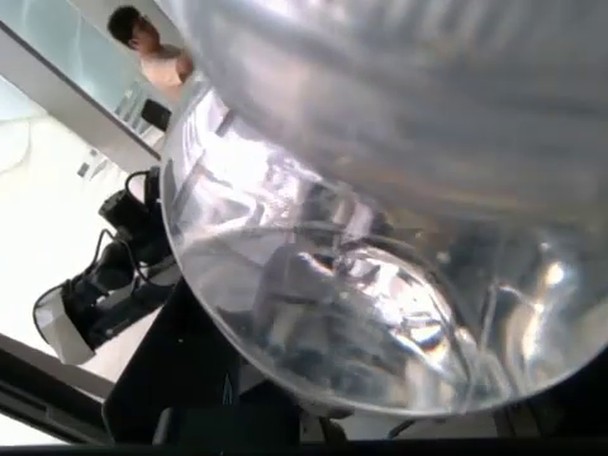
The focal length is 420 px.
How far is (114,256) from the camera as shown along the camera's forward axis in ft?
2.32

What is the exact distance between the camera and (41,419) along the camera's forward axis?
1.302 feet

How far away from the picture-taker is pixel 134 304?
745 mm

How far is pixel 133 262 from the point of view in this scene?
0.72 metres

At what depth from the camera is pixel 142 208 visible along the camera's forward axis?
683 mm

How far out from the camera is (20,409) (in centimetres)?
38.0

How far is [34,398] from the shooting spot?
0.39m

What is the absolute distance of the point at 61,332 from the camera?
726mm

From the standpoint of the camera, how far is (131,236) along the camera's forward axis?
2.278 feet

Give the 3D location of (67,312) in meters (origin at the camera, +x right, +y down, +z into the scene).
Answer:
(-0.409, 0.146, 0.724)

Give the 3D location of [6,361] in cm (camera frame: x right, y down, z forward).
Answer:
(-26.5, 11.9, 37.3)

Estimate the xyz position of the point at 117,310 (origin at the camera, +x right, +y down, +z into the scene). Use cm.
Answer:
(-33.2, 14.7, 74.2)
